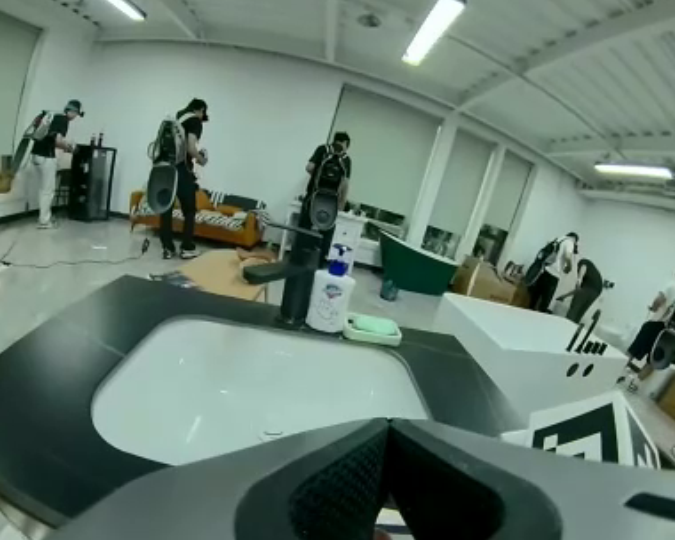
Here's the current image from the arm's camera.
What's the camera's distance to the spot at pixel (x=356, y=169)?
368.6 cm.
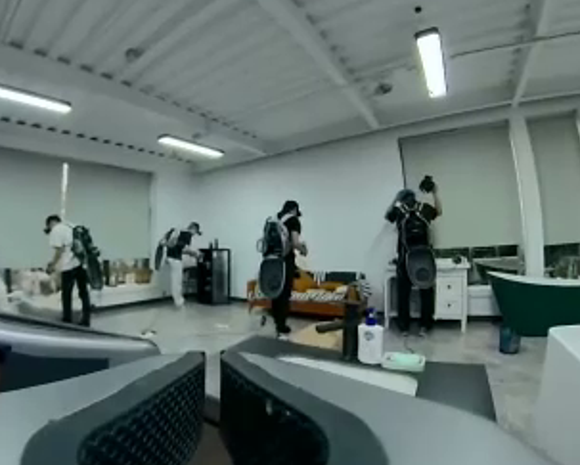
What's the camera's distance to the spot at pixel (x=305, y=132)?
451.2 cm.
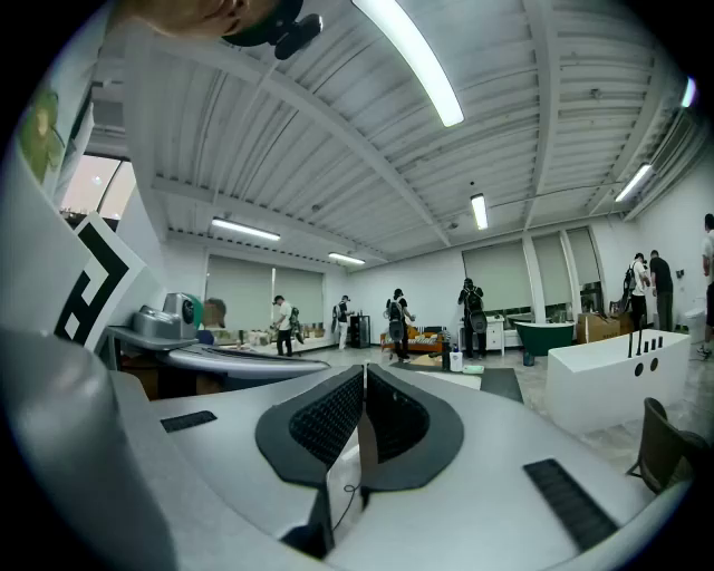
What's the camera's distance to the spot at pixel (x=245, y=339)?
354.6 cm.
